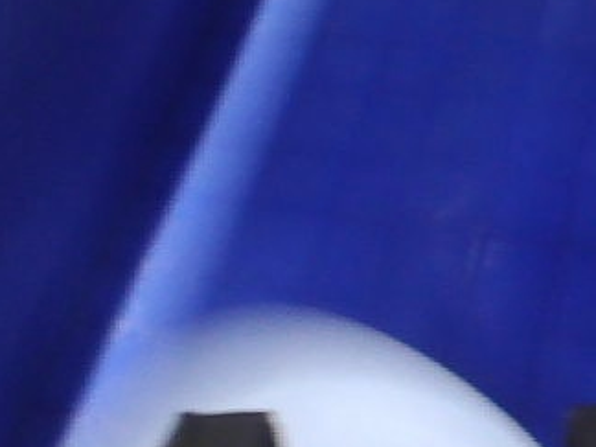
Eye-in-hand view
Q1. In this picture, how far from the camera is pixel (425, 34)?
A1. Maybe 39.9 centimeters.

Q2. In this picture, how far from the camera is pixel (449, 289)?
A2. Maybe 33.4 centimeters.

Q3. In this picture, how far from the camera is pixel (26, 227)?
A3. Maybe 35.6 centimeters.

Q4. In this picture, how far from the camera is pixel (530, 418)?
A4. Maybe 29.8 centimeters.

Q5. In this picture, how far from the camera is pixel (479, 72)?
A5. Maybe 37.8 centimeters.

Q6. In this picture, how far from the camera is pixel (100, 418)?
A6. Maybe 35.7 centimeters.

